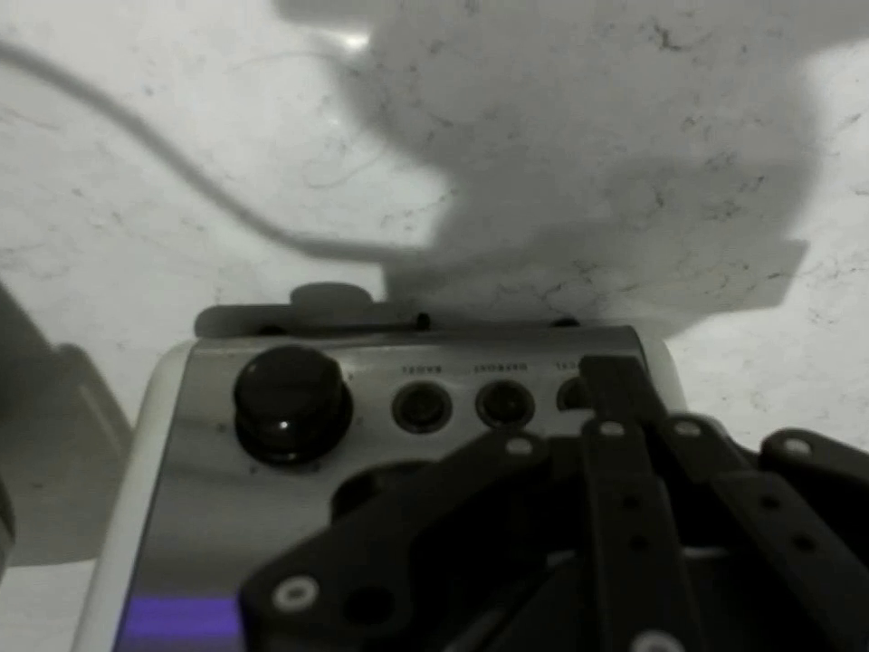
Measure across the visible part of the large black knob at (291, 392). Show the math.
Real size ≈ 3.1 cm
Edges: (288, 346), (297, 463)
Size in the image = √((297 - 288)² + (463 - 346)²) = 117 px
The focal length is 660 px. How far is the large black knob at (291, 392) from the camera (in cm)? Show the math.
Distance = focal length · real size / size in the image = 660 · 3.1 / 117 = 17.5 cm
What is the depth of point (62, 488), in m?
0.282
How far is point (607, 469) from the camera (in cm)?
10.7
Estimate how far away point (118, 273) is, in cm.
19.0
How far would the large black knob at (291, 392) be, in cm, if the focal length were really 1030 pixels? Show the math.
Distance = focal length · real size / size in the image = 1030 · 3.1 / 117 = 27.3 cm
